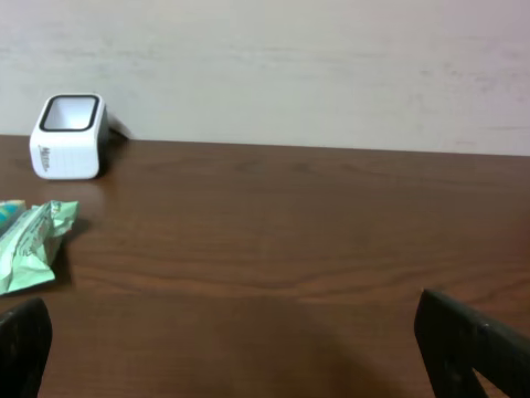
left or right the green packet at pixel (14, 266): left
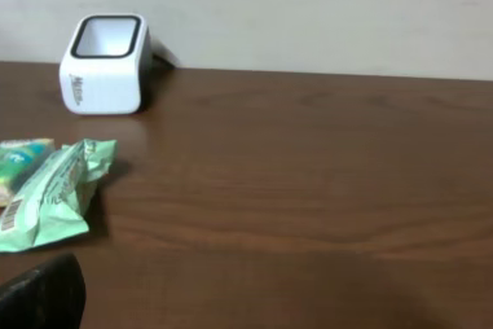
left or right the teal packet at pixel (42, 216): left
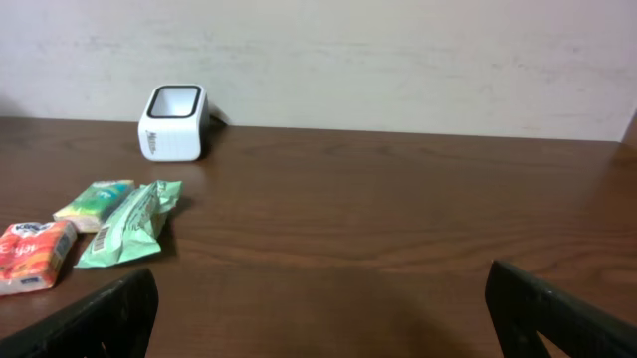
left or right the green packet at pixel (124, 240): left
